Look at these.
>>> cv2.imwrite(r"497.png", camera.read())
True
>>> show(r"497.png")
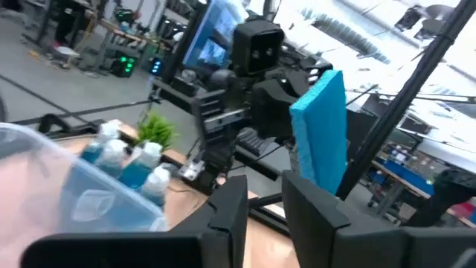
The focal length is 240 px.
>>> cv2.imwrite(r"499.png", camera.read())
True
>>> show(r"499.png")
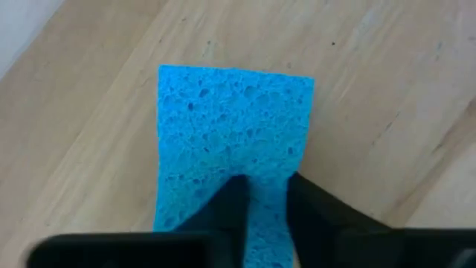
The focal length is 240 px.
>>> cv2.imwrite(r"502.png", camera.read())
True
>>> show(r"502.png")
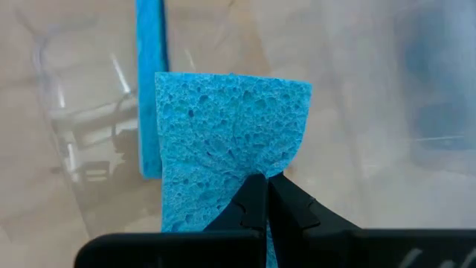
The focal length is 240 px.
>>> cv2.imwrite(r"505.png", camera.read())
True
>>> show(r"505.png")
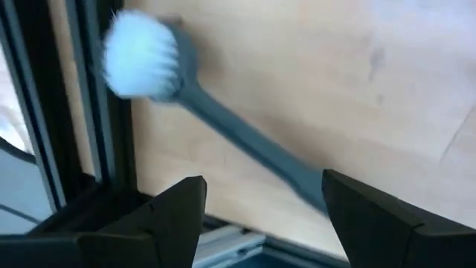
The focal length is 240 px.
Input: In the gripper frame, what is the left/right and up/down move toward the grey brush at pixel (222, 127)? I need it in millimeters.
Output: 19 left / 16 up
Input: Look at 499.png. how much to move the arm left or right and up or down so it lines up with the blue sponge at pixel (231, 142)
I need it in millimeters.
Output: 13 left / 23 up
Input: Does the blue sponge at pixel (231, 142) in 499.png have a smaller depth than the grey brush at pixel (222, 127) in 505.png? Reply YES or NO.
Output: YES.
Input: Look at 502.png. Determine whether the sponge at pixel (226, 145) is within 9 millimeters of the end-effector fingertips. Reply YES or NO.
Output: NO.
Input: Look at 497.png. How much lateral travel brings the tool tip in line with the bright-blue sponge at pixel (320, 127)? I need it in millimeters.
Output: 49 right
